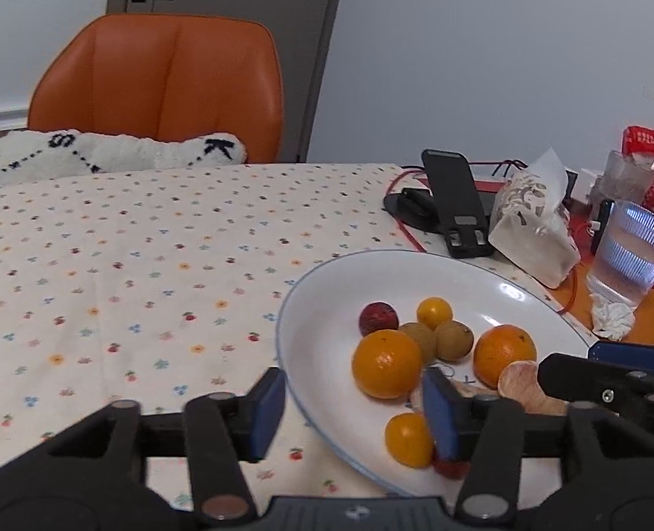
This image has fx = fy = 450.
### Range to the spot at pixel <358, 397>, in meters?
about 0.24 m

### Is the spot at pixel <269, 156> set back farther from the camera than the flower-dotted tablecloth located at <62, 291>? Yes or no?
yes

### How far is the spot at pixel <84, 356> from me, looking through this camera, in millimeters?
about 228 mm

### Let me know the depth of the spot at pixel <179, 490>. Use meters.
about 0.18 m

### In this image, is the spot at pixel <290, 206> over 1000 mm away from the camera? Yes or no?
no

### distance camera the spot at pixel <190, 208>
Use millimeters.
about 399 mm

